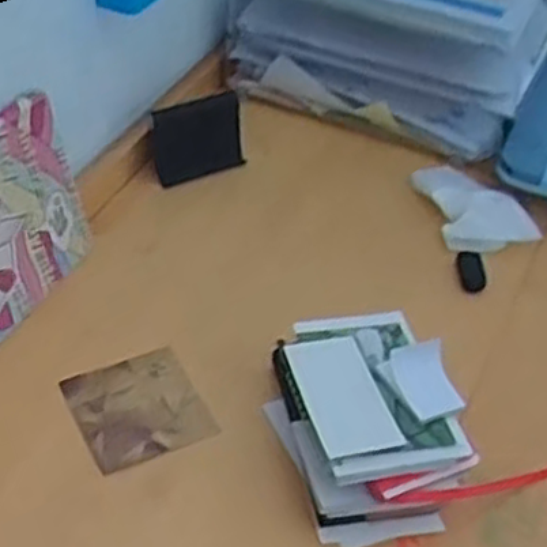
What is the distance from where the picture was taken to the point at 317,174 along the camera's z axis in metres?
0.934

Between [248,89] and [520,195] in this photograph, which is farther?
[248,89]

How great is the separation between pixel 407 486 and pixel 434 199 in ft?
1.139

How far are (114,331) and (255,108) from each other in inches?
14.25

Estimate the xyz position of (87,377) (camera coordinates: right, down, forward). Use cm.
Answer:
(-15.0, 8.4, 72.1)

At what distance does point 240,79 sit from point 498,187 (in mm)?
308

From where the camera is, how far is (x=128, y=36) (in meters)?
0.959

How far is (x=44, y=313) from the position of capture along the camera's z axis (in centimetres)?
76.0

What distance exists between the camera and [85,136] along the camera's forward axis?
97.6cm

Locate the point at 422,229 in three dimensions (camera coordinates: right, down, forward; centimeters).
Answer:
(14.6, -4.3, 89.6)

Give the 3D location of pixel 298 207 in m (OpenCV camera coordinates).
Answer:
(0.025, -0.065, 0.899)

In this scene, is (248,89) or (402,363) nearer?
(402,363)

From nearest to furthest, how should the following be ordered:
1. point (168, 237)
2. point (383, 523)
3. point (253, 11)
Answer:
point (383, 523) → point (168, 237) → point (253, 11)

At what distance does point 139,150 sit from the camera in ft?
2.931

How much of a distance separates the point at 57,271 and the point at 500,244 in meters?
0.410

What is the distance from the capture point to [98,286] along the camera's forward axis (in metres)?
0.793

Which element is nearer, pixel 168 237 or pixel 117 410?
pixel 117 410

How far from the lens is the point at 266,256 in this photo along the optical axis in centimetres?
85.8

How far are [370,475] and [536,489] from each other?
0.141 m

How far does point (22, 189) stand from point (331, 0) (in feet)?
1.287

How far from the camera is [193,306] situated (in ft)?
2.622

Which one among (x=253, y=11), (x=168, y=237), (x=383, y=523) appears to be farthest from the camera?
(x=253, y=11)

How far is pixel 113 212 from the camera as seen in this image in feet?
2.835
